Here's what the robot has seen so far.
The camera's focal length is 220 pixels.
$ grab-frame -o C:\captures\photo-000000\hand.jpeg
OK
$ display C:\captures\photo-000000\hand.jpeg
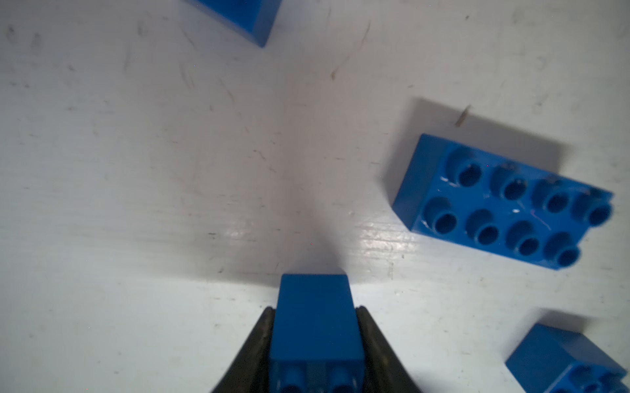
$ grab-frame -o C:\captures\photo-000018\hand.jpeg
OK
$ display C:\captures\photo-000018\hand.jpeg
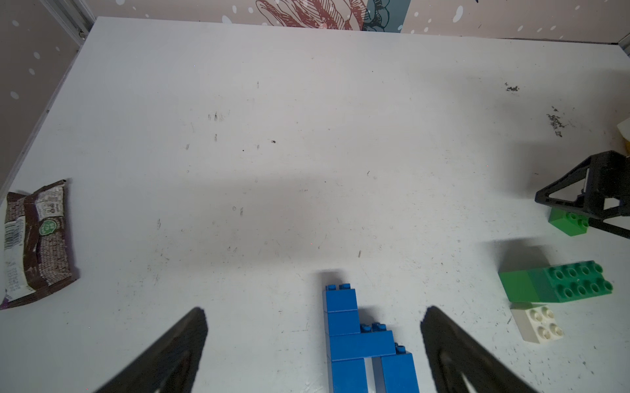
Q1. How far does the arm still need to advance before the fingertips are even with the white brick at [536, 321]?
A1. 3.7 inches.

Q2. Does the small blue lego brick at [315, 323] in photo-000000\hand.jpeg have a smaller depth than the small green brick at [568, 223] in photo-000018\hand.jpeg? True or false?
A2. True.

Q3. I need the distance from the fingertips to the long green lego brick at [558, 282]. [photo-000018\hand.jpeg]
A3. 11.3 inches.

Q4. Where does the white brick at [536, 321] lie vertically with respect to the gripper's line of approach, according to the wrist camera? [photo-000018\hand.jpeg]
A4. Down: 5.6 inches.

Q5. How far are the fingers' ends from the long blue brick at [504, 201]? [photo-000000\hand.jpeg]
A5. 3.2 inches.

